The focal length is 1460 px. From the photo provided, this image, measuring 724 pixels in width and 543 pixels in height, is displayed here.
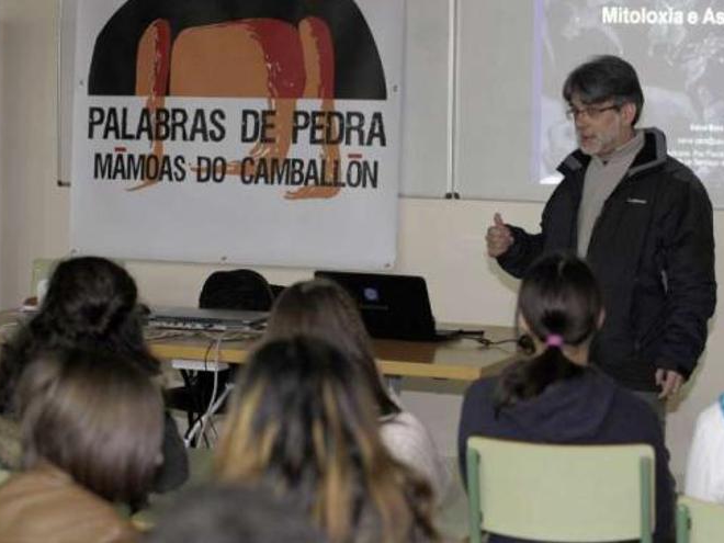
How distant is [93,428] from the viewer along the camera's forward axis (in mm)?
2182

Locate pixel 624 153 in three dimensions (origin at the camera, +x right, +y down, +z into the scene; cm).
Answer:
(79, -36, 437)

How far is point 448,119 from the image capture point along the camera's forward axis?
621cm

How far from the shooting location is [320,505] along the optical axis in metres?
1.90

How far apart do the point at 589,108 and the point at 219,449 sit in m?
2.59

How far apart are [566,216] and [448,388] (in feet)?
6.72

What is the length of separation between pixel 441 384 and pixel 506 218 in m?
0.81

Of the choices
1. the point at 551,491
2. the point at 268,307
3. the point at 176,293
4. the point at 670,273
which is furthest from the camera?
the point at 176,293

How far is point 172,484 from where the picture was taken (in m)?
3.60

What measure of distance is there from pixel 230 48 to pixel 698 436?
398 cm

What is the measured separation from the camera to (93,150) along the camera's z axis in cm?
689

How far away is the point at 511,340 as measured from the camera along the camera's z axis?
4762 millimetres

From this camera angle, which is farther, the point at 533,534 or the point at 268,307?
the point at 268,307

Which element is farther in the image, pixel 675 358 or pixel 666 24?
pixel 666 24

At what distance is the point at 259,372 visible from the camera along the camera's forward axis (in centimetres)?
190

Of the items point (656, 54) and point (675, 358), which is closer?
point (675, 358)

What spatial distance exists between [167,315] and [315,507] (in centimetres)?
322

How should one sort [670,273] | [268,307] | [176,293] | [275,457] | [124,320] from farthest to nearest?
[176,293] > [268,307] > [670,273] > [124,320] > [275,457]

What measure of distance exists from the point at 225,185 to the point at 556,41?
166 centimetres

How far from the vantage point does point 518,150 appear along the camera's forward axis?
611 cm

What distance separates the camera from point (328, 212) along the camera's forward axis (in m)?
6.44

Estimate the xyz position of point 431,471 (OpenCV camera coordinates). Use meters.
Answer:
(0.14, 0.41, 3.00)

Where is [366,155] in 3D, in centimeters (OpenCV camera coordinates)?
(2, -51, 635)
